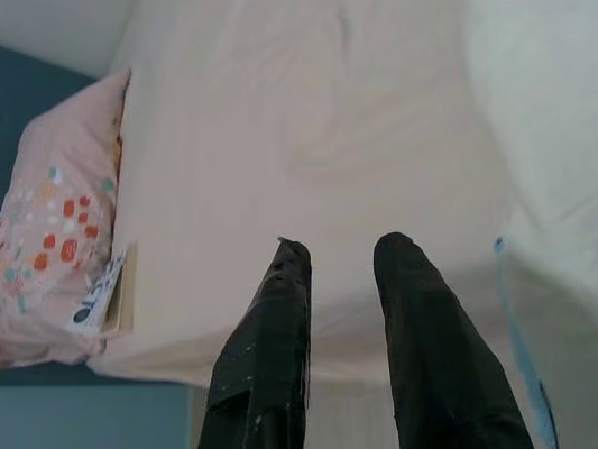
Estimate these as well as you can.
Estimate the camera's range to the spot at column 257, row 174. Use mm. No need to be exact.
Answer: Approx. 441 millimeters
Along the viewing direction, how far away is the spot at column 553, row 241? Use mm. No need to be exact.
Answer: Approx. 180 millimeters
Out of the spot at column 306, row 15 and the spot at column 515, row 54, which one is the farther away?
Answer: The spot at column 306, row 15
